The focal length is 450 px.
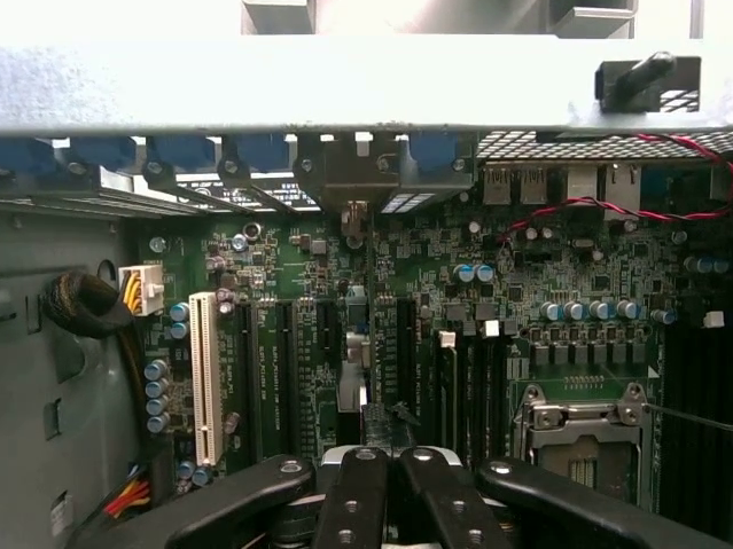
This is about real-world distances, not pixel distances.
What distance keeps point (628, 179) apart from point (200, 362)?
21.9cm

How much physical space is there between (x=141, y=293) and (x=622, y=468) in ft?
0.864

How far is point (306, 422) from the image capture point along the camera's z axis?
0.237 meters

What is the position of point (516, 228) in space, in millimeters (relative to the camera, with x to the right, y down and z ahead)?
(71, -22, 213)

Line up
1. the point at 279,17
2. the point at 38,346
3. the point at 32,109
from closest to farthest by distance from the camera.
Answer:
1. the point at 32,109
2. the point at 38,346
3. the point at 279,17

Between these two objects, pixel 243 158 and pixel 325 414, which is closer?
pixel 243 158

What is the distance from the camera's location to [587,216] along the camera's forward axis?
0.233m

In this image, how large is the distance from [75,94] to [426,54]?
0.062m

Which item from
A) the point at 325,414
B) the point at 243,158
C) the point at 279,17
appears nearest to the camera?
the point at 243,158

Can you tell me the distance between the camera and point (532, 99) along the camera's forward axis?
81mm

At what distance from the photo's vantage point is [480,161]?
0.200m

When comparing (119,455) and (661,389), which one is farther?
(661,389)

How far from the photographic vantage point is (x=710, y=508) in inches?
9.62

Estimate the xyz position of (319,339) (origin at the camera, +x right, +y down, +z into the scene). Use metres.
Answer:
(-0.024, 0.034, 0.232)

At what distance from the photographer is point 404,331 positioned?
0.232 metres

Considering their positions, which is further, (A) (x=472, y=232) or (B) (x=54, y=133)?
(A) (x=472, y=232)

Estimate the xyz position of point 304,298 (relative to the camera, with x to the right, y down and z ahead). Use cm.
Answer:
(-3.2, 1.2, 23.3)

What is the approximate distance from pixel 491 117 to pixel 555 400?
20.1cm

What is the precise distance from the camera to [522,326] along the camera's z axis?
237 millimetres

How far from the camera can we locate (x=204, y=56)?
7.9cm

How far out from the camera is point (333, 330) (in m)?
0.231

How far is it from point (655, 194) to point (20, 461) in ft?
0.986

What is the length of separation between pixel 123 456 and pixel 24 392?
79 millimetres
